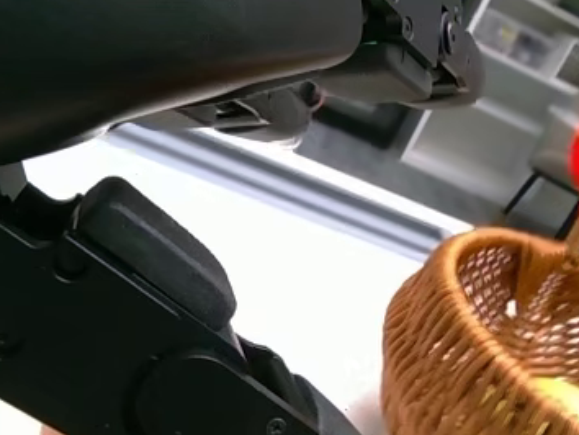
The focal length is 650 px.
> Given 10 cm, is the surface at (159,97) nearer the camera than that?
yep
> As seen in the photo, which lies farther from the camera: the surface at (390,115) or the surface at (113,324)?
My answer is the surface at (390,115).
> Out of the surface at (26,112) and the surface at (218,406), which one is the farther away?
My answer is the surface at (218,406).
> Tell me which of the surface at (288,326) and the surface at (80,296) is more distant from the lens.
My answer is the surface at (288,326).
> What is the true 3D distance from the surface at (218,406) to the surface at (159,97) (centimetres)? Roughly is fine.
I'd say 5 cm.
